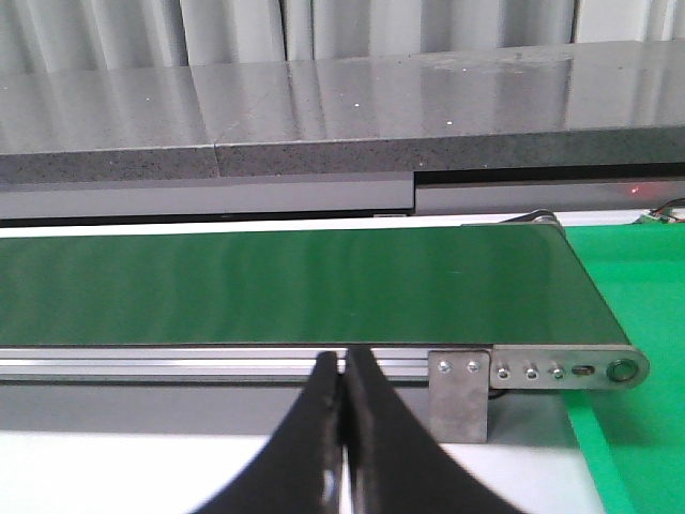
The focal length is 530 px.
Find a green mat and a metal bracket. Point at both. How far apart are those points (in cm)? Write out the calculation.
Green mat: pixel (632, 428), depth ≈ 31.9 cm
Metal bracket: pixel (460, 391), depth ≈ 30.4 cm
Offset across the image ≈ 10.9 cm
Depth offset = 31.9 - 30.4 = 1.5 cm
Straight-line distance = sqrt(offset across the image^2 + depth offset^2) = sqrt(10.9^2 + 1.5^2) = 11.0 cm
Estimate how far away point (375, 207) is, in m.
0.621
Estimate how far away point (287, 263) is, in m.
0.390
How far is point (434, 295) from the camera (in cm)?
34.0
